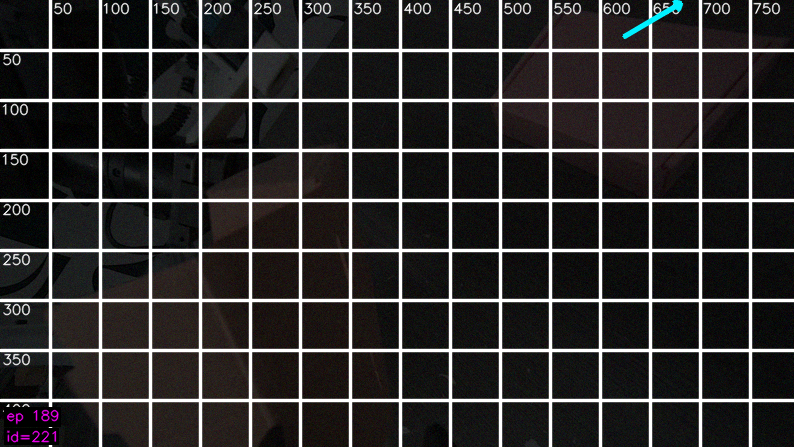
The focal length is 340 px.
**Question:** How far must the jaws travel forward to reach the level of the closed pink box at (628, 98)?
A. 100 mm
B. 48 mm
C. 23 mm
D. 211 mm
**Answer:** D.

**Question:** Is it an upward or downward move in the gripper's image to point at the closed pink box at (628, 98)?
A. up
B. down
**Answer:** A.

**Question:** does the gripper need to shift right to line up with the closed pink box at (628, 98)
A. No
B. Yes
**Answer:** B.

